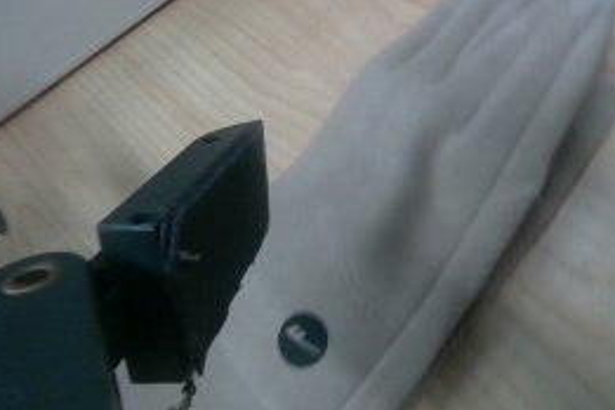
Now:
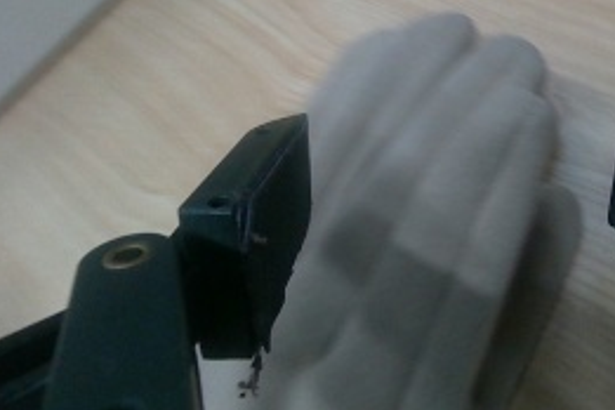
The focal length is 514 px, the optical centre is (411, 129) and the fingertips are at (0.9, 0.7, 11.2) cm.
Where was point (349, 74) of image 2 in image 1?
[454, 2]
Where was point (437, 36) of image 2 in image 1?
out of view
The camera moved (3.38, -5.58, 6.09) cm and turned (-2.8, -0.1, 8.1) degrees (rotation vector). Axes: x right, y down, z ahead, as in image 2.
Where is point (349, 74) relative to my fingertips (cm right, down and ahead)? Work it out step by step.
Match in image 1: (454, 2)
Lens distortion: small
Corrected for the turn = (454, 2) rotated by (2.8, 0.1, -8.1) degrees = (435, -30)
Shift in y = -30 − 74 = -104 px
Pixels from centre = -30 − 129 = -159 px
Depth = (focal length × move down − pixels from centre × move ahead) / shift = (514 × (-5.58) − (-159) × 6.09) / (-104) = (-2868.12 − (-968.31)) / (-104) = -1899.81 / (-104) = 18.3 cm
Right of the camera = (x − centre x) × depth / focal length = (349 − 411) × 18.3 / 514 = -2.2 cm
Down from the camera = (y − centre y) × depth / focal length = (74 − 129) × 18.3 / 514 = -2.0 cm
From the fingertips = (right, down, depth) − fingertips = (-2.2, -2.0, 18.3) − (0.9, 0.7, 11.2) = (-3.1, -2.7, 7.1) cm
Would closing now pinch that exact spot? no
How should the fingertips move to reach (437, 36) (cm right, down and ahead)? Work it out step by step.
Match in image 1: out of view, so can't triangulate
Depth ≈ 17.2 cm
Right of the camera = (x − centre x) × depth / focal length = (437 − 411) × 17.2 / 514 = 0.9 cm
Down from the camera = (y − centre y) × depth / focal length = (36 − 129) × 17.2 / 514 = -3.1 cm
From the fingertips = (right, down, depth) − fingertips = (0.9, -3.1, 17.2) − (0.9, 0.7, 11.2) = (0.0, -3.8, 6.0) cm
Would closing now pinch that exact spot? no
